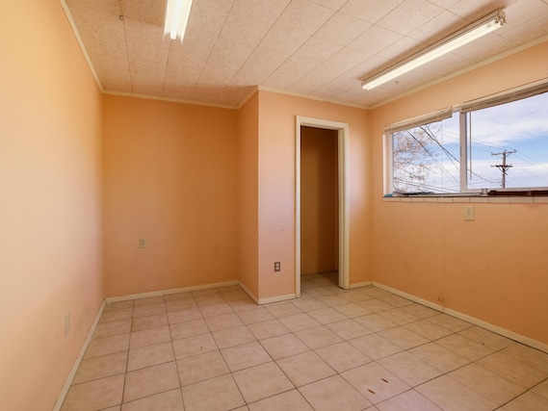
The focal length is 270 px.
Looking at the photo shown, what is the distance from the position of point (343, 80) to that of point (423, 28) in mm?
1024

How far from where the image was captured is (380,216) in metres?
3.71

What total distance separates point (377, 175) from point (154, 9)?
3.07m

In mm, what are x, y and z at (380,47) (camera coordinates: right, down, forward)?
(934, -1372, 2344)

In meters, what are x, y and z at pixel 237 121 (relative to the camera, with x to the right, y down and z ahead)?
(-0.52, -1.21, 3.99)

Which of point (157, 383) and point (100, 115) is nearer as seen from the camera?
point (157, 383)

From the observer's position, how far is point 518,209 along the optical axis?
2.29 m

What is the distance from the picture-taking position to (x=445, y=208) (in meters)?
2.87

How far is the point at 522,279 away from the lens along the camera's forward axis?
2.26 meters

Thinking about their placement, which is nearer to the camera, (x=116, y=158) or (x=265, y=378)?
(x=265, y=378)

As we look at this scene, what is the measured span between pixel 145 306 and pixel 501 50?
4.40 meters

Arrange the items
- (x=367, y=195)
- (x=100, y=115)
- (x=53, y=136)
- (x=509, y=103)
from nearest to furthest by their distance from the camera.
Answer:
(x=53, y=136) → (x=509, y=103) → (x=100, y=115) → (x=367, y=195)

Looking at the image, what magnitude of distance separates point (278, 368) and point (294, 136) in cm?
251

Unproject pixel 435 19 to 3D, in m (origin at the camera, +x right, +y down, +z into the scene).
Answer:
(1.20, -1.37, 1.97)

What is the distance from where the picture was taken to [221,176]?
12.9ft

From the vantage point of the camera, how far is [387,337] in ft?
7.93

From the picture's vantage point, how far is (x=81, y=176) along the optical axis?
2.39 m

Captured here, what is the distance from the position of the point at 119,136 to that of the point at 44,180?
207 centimetres

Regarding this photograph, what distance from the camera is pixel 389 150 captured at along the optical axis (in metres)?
3.66

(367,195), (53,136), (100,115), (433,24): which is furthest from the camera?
(367,195)

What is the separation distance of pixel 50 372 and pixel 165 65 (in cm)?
258

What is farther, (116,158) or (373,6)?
(116,158)

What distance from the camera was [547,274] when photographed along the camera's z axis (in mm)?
2118
